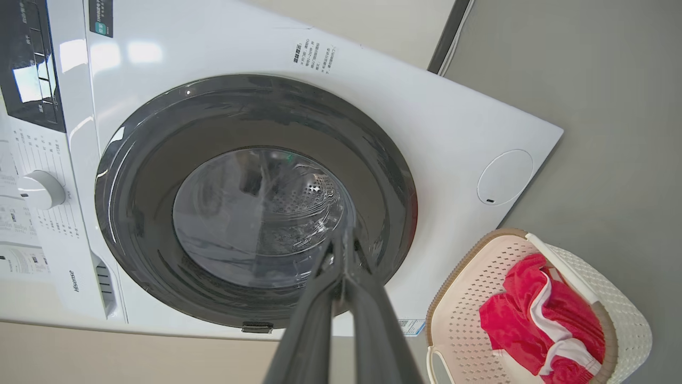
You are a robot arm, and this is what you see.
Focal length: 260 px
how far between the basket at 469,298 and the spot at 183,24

67.3 centimetres

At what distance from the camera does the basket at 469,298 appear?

54.7 centimetres

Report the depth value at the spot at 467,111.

44.6 centimetres

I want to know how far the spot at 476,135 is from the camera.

47.4 centimetres

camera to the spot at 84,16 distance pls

32.3 centimetres

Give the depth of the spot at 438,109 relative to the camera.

43.4 centimetres

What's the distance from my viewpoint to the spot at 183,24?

32.2 centimetres

